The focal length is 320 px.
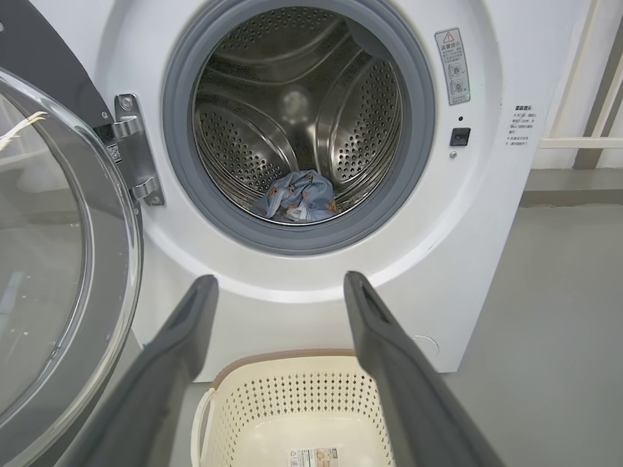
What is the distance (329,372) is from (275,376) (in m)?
0.085

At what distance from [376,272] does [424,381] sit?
1.349 feet

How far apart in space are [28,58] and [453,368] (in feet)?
2.277

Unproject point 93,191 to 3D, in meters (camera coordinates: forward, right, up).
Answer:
(0.240, -0.177, 0.034)

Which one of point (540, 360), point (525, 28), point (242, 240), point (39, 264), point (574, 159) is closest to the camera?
point (39, 264)

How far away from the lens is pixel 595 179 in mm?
1275

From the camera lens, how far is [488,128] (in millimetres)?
367

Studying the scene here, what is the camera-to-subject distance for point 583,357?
61.9 centimetres

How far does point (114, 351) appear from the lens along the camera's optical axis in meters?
0.233

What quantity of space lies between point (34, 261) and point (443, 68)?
423 millimetres

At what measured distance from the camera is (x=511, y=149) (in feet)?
1.217

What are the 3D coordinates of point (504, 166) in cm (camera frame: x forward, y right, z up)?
(38.2, 22.8, 7.9)

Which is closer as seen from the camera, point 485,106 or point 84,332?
point 84,332

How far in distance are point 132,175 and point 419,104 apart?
13.00 inches

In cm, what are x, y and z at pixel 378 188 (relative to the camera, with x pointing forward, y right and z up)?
(43.5, 9.0, 6.1)

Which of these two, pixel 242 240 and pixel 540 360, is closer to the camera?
pixel 242 240

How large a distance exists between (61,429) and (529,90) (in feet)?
1.652

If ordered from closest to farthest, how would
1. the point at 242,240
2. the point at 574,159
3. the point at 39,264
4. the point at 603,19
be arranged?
1. the point at 39,264
2. the point at 242,240
3. the point at 603,19
4. the point at 574,159

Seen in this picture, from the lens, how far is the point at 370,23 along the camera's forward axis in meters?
0.308

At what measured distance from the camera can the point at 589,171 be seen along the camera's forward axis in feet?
4.469

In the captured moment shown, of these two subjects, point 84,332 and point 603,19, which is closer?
point 84,332

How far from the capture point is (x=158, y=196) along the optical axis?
38.0 cm

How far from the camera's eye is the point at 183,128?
34.5 cm
